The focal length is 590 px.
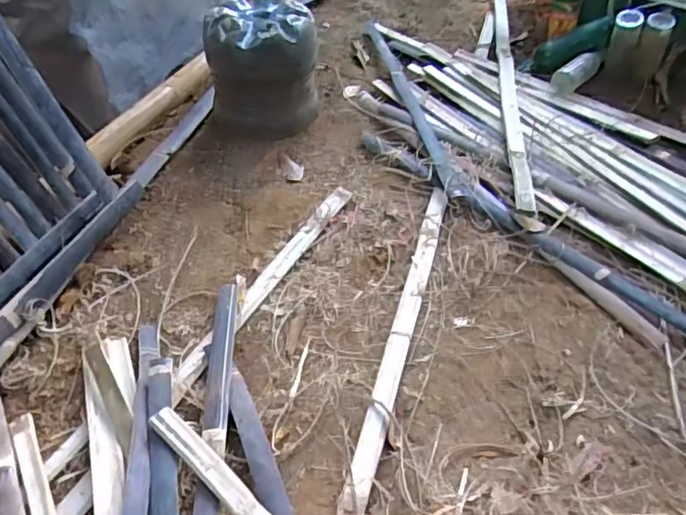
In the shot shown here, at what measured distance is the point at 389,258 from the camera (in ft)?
3.529

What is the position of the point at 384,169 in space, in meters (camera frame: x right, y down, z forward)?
(0.089, -0.188, 1.252)

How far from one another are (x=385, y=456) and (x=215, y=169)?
0.738m

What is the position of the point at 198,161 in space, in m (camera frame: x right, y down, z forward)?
(-0.314, -0.208, 1.275)

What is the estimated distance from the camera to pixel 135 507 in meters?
0.699

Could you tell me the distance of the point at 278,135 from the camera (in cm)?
132.9

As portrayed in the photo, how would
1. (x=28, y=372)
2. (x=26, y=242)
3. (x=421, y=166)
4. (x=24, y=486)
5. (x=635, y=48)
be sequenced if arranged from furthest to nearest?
(x=635, y=48), (x=421, y=166), (x=26, y=242), (x=28, y=372), (x=24, y=486)

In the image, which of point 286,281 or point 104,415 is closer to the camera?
point 104,415

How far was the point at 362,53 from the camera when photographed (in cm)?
164.9

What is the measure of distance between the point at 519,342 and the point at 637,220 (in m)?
0.372

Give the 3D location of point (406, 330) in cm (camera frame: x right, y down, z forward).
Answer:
(10.0, 11.6, 92.8)

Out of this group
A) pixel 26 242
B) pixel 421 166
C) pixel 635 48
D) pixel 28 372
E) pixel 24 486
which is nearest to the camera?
pixel 24 486

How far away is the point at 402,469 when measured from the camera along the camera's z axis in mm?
742

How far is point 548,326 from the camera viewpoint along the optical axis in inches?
37.15

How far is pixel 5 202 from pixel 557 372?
0.956m

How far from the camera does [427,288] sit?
3.328 ft

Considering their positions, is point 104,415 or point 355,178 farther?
point 355,178

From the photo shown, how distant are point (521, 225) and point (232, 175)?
1.963 ft

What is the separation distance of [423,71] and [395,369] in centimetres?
91.1

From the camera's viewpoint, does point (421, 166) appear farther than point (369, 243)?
Yes

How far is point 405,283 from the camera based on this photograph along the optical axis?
3.296ft

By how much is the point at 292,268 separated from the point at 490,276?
1.146 ft

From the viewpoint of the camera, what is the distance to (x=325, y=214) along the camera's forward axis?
44.76 inches
